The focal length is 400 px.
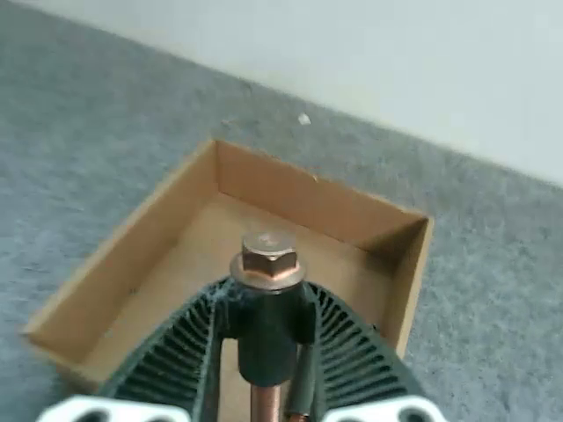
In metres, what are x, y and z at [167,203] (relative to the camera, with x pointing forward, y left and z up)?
(0.233, 0.073, 0.005)

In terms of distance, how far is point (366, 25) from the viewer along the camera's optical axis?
12.86 inches

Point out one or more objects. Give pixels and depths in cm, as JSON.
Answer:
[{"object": "sleeved bolt", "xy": [266, 260], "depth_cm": 10.0}]

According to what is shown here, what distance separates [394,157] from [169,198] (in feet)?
0.669

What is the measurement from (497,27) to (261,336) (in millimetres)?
294

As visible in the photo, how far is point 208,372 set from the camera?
0.087 metres

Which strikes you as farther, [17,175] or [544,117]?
[544,117]

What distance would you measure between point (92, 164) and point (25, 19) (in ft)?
0.906

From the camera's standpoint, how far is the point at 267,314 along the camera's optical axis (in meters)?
0.105

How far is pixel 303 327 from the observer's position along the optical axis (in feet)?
0.368

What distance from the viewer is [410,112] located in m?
0.360

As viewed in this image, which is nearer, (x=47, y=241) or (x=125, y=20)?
(x=47, y=241)

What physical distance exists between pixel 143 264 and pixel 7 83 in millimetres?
265

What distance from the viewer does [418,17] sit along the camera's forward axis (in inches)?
12.09

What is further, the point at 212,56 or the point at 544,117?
the point at 212,56

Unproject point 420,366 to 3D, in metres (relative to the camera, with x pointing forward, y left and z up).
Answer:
(0.227, -0.073, -0.088)

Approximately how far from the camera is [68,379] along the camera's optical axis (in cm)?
20.3

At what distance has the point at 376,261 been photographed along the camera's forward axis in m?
0.270
